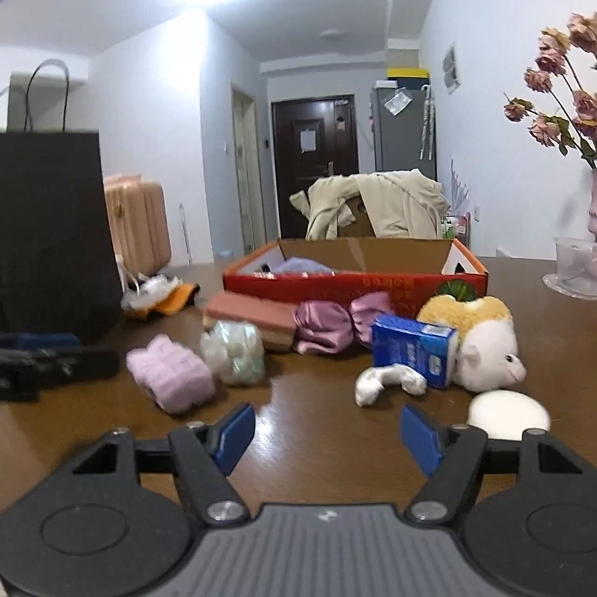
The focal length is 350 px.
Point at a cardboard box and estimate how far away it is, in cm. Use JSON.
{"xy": [396, 276], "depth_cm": 39.1}
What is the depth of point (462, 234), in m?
2.031
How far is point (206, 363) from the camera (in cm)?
30.5
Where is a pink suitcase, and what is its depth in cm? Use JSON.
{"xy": [135, 202], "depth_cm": 61.7}
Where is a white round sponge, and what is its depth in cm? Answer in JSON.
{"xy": [505, 415], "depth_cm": 21.2}
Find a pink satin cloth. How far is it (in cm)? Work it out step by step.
Position in the image: (326, 329)
Edge pixels: (339, 304), (345, 348)
Apparent size = sqrt((345 - 339)**2 + (348 - 304)**2) = 44 px
True size ~ 4.8 cm
Distance from the camera = focal length * true size / apparent size = 350 * 4.8 / 44 = 38.2 cm
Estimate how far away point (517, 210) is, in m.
1.266
